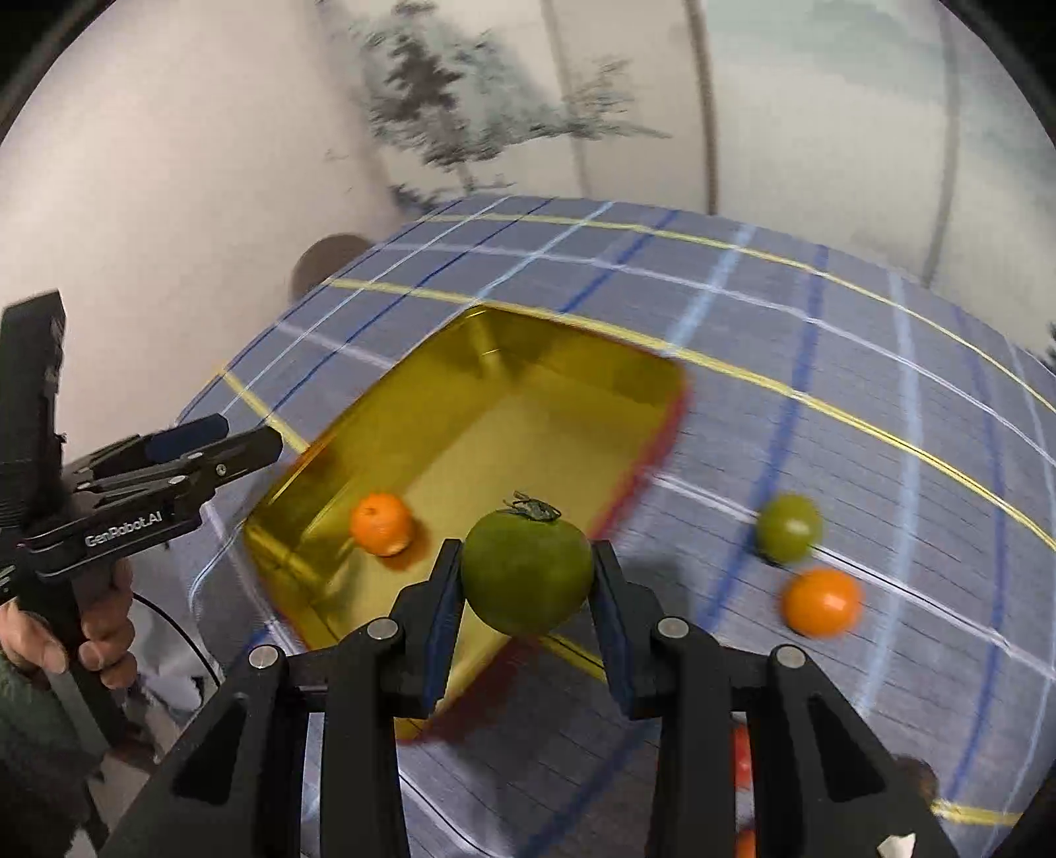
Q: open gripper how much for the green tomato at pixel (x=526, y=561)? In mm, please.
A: 35 mm
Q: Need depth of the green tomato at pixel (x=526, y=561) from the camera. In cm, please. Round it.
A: 10 cm
